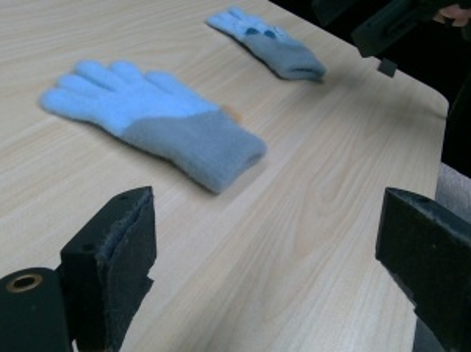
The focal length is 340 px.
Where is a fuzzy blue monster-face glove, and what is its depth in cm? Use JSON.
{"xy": [141, 105], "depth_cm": 21.0}
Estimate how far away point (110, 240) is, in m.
0.069
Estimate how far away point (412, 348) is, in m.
0.163
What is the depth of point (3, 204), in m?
0.152
